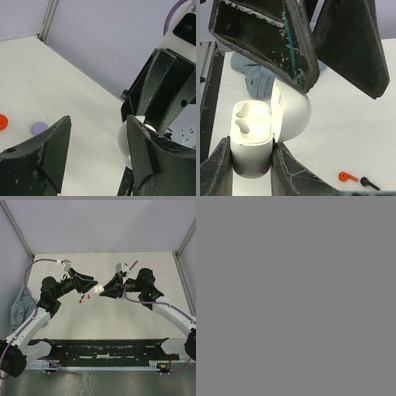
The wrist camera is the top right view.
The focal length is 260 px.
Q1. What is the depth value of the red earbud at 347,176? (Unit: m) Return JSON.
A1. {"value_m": 0.462}

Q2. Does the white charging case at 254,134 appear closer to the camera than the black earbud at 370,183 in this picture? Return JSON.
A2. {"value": true}

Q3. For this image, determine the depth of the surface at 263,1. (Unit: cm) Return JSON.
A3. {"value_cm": 15.0}

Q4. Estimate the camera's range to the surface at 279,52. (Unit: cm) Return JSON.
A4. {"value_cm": 14.0}

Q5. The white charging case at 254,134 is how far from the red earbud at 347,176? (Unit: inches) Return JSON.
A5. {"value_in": 14.6}

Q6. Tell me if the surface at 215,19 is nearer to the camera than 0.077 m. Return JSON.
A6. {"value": false}

